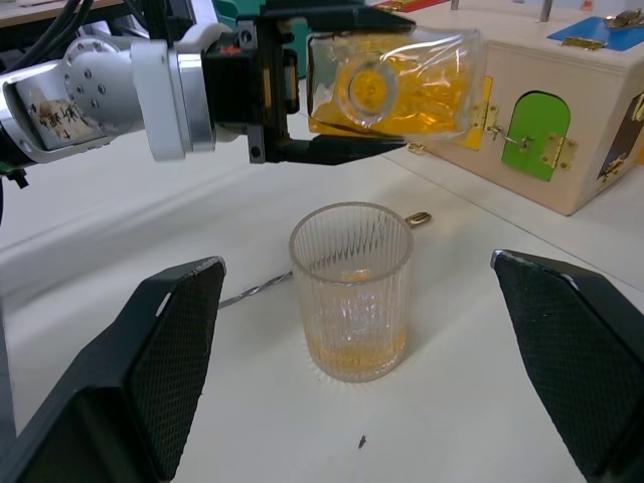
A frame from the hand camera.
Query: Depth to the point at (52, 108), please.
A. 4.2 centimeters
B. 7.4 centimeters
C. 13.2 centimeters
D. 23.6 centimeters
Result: D. 23.6 centimeters
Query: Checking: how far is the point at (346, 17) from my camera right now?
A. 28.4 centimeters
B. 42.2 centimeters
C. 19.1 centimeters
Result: C. 19.1 centimeters
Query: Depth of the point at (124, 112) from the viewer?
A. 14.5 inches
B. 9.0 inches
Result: B. 9.0 inches
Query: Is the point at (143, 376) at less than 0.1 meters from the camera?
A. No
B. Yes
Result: B. Yes
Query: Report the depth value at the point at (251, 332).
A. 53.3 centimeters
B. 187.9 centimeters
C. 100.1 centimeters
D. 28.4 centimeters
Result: D. 28.4 centimeters
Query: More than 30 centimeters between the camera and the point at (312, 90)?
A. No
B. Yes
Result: A. No
